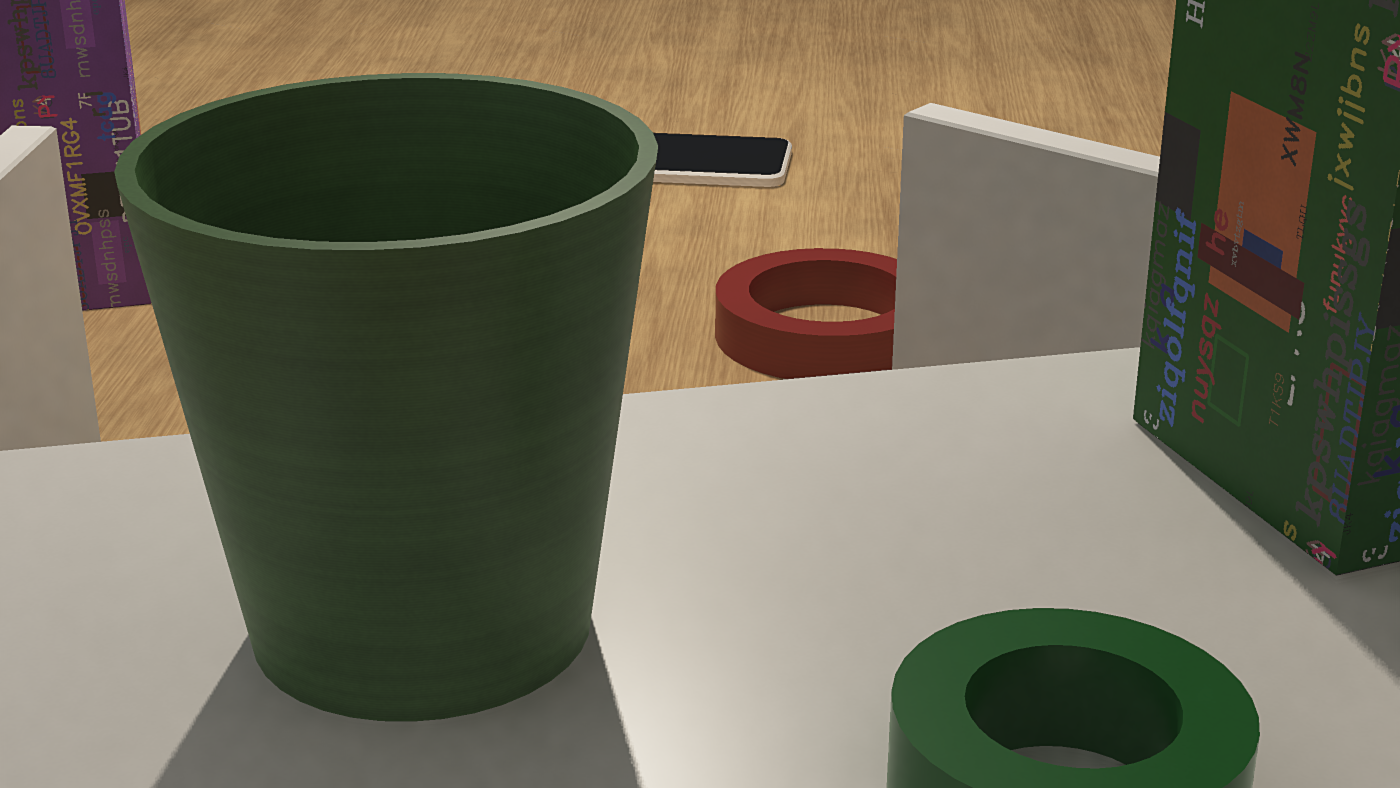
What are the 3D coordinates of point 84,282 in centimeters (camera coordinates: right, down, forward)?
(-30.5, -5.5, 100.9)

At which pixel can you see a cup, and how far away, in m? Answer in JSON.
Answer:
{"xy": [400, 368], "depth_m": 0.293}

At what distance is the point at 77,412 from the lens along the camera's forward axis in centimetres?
63.1

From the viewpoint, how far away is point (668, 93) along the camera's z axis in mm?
1339

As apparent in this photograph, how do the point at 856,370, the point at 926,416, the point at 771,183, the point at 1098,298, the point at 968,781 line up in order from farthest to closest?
the point at 771,183
the point at 856,370
the point at 1098,298
the point at 926,416
the point at 968,781

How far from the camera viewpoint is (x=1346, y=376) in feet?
1.179

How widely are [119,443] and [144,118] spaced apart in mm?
920

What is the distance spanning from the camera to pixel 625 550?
0.381 metres

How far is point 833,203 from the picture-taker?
115.3cm

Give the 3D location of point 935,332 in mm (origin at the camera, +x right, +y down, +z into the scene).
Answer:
(74, -19, 640)

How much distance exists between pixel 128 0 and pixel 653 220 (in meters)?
0.620

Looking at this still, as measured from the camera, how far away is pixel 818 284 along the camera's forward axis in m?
1.018

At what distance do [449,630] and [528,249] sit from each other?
0.222 ft

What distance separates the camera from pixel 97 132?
0.979 m

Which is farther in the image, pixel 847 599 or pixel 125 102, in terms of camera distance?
pixel 125 102

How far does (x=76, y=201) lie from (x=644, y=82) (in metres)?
0.470

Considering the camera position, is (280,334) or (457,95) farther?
(457,95)

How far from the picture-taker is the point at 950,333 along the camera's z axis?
2.086 ft
